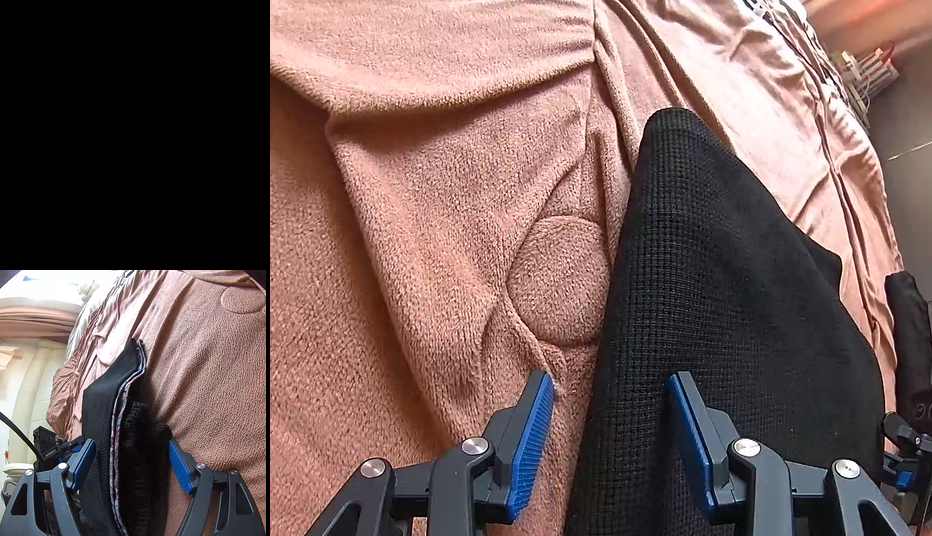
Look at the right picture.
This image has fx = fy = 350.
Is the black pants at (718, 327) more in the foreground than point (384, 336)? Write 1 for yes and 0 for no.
0
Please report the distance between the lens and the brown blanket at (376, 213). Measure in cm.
~9.0 centimetres
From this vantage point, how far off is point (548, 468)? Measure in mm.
~108 millimetres
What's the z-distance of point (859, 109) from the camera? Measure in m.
~1.210 metres
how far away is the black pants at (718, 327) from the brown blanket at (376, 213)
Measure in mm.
~131 millimetres
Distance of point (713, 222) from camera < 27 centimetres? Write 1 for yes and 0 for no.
1
